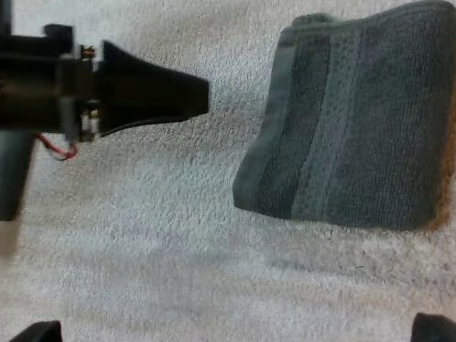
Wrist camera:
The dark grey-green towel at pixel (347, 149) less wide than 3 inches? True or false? false
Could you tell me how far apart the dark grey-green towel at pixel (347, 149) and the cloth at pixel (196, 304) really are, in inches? 6.2 inches
